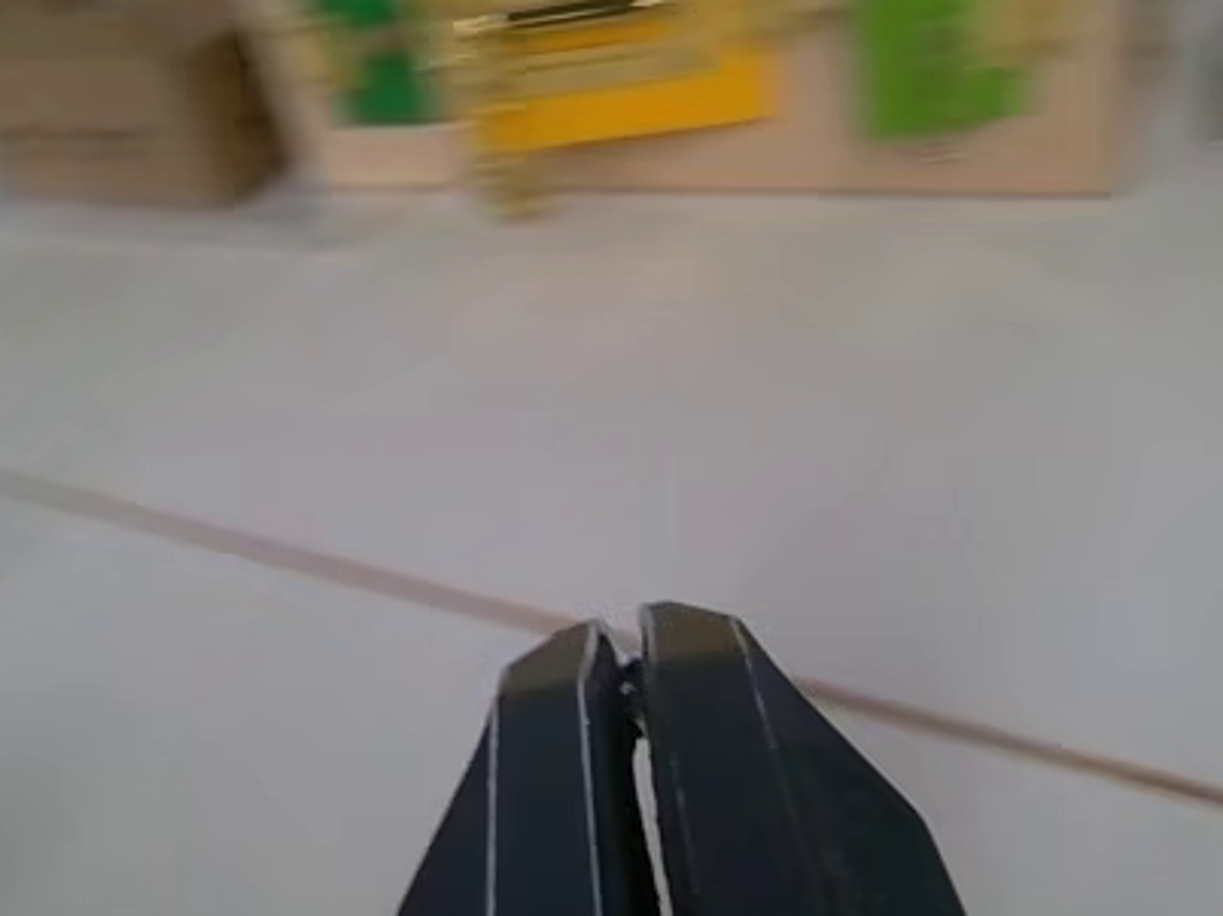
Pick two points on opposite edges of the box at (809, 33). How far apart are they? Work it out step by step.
Physical span: about 28.1 cm
Edges: (254, 33), (1139, 33)
Apparent span = 1139 - 254 = 885 px
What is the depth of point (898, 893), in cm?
6.7
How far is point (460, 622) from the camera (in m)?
0.261
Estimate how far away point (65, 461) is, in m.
0.356
